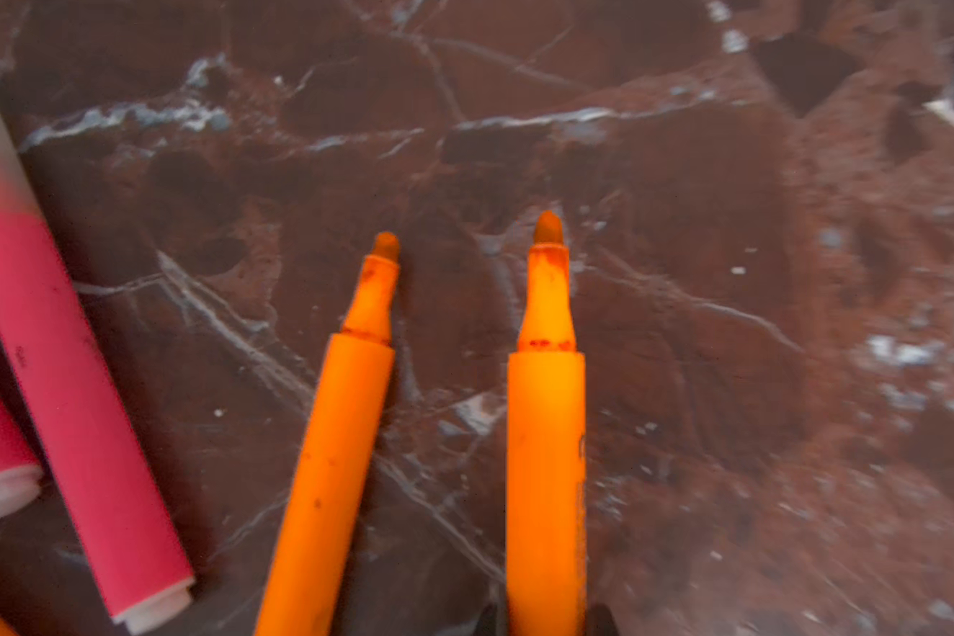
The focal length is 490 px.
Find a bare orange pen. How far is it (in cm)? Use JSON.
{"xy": [290, 632], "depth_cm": 10.6}
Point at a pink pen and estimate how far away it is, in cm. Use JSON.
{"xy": [136, 556], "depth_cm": 10.8}
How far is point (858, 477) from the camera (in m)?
0.13
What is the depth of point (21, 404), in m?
0.12
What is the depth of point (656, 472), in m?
0.12
